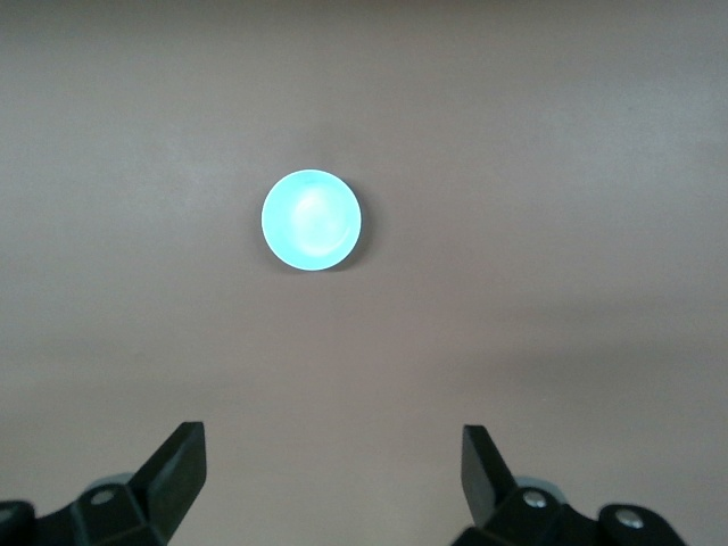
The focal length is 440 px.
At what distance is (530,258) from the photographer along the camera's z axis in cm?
56.4

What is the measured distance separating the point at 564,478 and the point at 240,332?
48.5cm

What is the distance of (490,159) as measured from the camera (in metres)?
0.55

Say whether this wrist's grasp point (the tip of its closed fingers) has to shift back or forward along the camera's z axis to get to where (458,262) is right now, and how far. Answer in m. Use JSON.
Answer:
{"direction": "forward", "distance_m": 0.405}

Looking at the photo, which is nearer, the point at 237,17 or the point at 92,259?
the point at 237,17

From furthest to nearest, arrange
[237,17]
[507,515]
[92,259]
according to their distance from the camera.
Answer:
[92,259] → [237,17] → [507,515]

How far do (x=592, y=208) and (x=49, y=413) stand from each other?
790 mm

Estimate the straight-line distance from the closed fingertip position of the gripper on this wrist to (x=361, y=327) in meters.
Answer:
0.42

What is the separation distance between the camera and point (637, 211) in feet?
1.81

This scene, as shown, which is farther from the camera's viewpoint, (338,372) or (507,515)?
(338,372)

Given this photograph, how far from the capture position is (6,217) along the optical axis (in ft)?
1.93

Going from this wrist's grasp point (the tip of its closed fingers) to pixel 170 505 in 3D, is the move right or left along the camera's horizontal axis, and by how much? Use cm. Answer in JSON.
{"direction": "left", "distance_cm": 4.5}

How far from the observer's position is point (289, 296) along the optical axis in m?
0.58

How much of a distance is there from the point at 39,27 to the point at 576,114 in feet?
2.24

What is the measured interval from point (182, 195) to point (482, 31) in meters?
0.43

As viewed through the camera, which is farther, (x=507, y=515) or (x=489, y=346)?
(x=489, y=346)

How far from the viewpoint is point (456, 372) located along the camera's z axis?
23.09 inches

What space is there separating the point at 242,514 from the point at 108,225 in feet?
1.46

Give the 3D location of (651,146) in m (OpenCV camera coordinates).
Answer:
(0.352, -0.160, 0.540)

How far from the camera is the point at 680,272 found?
21.94 inches

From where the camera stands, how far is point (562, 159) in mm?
547

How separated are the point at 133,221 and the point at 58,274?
13.2 cm

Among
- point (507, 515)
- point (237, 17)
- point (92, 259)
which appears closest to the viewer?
point (507, 515)

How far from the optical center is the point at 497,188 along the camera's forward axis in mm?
555

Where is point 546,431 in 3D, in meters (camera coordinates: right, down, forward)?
(0.242, 0.212, 0.591)

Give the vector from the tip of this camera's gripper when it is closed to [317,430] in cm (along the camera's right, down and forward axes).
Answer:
(-5.7, 15.5, 44.2)

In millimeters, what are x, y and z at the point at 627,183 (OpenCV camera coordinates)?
(326, -114, 547)
